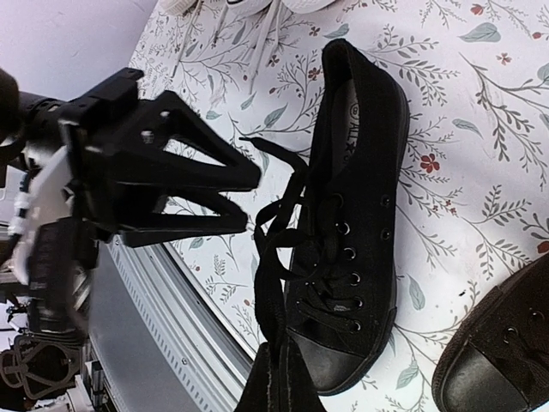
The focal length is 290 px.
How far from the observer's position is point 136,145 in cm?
12.1

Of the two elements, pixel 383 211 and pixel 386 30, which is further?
pixel 386 30

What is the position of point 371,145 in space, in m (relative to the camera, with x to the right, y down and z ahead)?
(0.056, -0.034, 0.163)

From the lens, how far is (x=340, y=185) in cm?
17.1

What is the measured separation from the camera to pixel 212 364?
12.60 inches

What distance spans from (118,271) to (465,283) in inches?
21.85

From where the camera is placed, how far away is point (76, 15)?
18.35 inches

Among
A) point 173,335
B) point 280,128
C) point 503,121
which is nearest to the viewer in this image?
point 503,121

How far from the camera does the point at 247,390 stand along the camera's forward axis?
6.4 cm

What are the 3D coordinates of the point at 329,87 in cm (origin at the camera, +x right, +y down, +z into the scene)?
(3.5, -7.5, 17.7)

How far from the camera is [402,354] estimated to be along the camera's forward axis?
0.616ft

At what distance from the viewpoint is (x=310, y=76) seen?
256 millimetres

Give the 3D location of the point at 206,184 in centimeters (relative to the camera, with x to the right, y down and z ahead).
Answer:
(-3.4, -0.9, 14.2)

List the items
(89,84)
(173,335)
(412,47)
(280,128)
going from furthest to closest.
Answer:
(89,84) → (173,335) → (280,128) → (412,47)

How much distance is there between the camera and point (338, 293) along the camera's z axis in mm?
179

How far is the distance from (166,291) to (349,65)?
1.217 feet

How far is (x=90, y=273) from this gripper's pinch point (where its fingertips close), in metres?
0.085

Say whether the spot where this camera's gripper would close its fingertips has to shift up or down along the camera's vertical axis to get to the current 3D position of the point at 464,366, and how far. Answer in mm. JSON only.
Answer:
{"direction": "down", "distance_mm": 43}

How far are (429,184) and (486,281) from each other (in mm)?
80

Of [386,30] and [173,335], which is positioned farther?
[173,335]

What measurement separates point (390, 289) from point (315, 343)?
6.4cm

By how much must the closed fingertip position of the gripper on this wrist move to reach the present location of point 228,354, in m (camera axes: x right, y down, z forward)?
(-0.056, 0.121, 0.212)

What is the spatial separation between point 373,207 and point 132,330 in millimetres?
498

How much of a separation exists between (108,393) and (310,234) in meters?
0.840

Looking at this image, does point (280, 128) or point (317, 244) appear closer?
point (317, 244)

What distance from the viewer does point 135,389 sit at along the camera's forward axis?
0.473 m

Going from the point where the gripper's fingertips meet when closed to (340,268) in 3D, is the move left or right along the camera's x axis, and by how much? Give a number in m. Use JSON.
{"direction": "right", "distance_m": 0.039}
